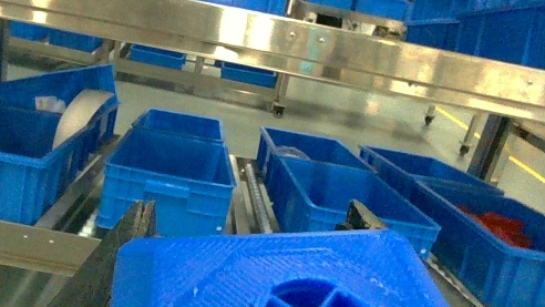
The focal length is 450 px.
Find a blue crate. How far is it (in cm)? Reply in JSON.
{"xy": [196, 186], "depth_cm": 106.4}
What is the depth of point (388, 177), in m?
1.67
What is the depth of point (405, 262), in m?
0.07
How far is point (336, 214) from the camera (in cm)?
103.9
